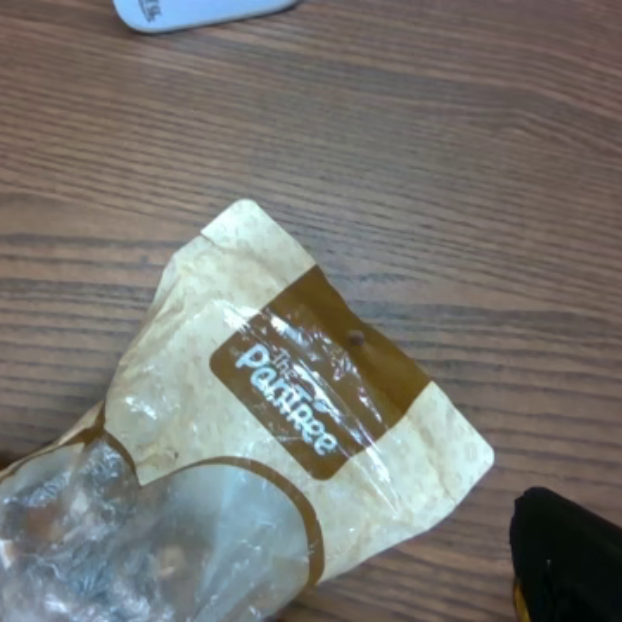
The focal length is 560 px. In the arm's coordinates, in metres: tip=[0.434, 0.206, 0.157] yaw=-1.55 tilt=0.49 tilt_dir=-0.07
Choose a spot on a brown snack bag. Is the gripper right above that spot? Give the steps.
Brown snack bag: pixel (277, 451)
Spot straight below the gripper: (229, 414)
Error right in the picture ~ 0.019 m
Error up in the picture ~ -0.014 m
Picture right, in the arm's axes = (cos(yaw), sin(yaw)) = (cos(-1.55), sin(-1.55)) = (0.021, -1.000)
Picture up, in the arm's axes = (-sin(yaw), cos(yaw)) = (1.000, 0.021)
Move = error right * picture right + error up * picture up = 0.019 * (0.021, -1.000) + (-0.014) * (1.000, 0.021) = (-0.014, -0.019) m
Target = tip + move = (0.434, 0.206) + (-0.014, -0.019) = (0.420, 0.187) m
Distance to move = sqrt((-0.014)**2 + (-0.019)**2) = 0.024 m
Lined up (within 0.02 m)? 0.024 >= 0.02, so no
